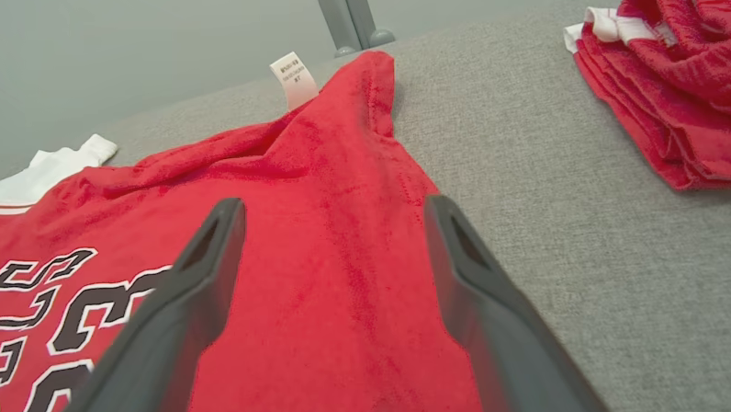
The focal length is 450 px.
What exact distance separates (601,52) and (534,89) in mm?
39

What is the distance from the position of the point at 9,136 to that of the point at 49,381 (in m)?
0.88

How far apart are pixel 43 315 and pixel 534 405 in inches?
10.21

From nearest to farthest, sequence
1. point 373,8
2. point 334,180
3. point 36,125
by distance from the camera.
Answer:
point 334,180 < point 373,8 < point 36,125

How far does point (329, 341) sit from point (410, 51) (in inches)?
9.63

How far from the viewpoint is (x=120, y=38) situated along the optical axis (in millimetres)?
674

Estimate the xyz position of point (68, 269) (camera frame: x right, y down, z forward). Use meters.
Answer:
(-0.171, 0.038, 0.246)

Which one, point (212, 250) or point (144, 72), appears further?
point (144, 72)

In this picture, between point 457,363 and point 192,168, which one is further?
point 192,168

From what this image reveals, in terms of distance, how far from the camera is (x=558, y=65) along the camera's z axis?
0.26 m

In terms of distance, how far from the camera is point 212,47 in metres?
0.68

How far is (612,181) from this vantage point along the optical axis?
0.635 ft

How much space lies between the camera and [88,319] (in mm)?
218

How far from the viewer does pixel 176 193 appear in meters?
0.27

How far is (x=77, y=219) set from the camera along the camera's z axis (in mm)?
273

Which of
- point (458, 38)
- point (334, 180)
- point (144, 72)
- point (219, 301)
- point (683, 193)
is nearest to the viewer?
point (219, 301)

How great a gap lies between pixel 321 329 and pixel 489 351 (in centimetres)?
11.4

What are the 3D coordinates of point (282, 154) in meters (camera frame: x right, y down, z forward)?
(-0.046, -0.029, 0.247)

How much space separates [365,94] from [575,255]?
13.4 centimetres

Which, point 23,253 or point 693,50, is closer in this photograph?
point 693,50

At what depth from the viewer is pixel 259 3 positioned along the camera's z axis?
0.63 meters

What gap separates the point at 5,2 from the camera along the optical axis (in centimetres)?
63.2

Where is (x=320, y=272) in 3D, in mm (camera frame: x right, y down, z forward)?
(-19, 29, 198)
